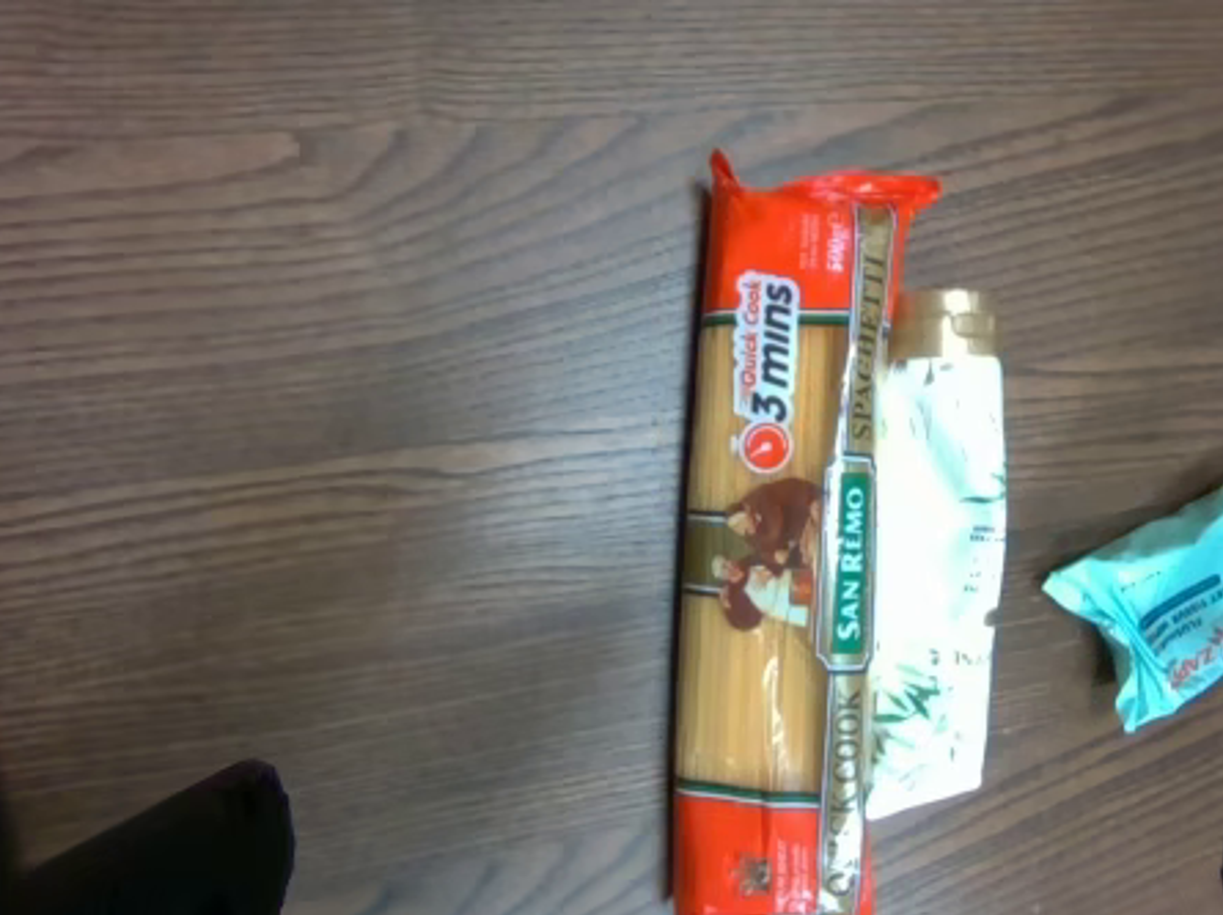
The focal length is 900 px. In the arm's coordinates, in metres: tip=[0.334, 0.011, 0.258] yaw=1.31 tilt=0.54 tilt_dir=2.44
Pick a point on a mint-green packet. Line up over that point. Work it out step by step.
Mint-green packet: at (1194, 592)
Spot straight below the gripper: (574, 596)
Gap right in the picture ≈ 0.270 m
Gap up in the picture ≈ 0.002 m
Picture right, in the arm's axes = (cos(yaw), sin(yaw)) = (cos(1.31), sin(1.31)) = (0.258, 0.966)
Picture up, in the arm's axes = (-sin(yaw), cos(yaw)) = (-0.966, 0.258)
Move = gap right · picture right + gap up · picture up = 0.270 · (0.258, 0.966) + 0.002 · (-0.966, 0.258) = (0.068, 0.261) m
Target = tip + move = (0.334, 0.011) + (0.068, 0.261) = (0.402, 0.272) m
Length of the move = √(0.068² + 0.261²) = 0.270 m
Lined up already (within 0.02 m)? 0.270 ≥ 0.02, so no
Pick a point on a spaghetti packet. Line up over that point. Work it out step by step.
Spaghetti packet: at (809, 234)
Spot straight below the gripper: (574, 596)
Gap right in the picture ≈ 0.081 m
Gap up in the picture ≈ 0.139 m
Picture right, in the arm's axes = (cos(yaw), sin(yaw)) = (cos(1.31), sin(1.31)) = (0.258, 0.966)
Picture up, in the arm's axes = (-sin(yaw), cos(yaw)) = (-0.966, 0.258)
Move = gap right · picture right + gap up · picture up = 0.081 · (0.258, 0.966) + 0.139 · (-0.966, 0.258) = (-0.113, 0.114) m
Target = tip + move = (0.334, 0.011) + (-0.113, 0.114) = (0.221, 0.125) m
Length of the move = √((-0.113)² + 0.114²) = 0.161 m
Lined up already (within 0.02 m)? 0.161 ≥ 0.02, so no
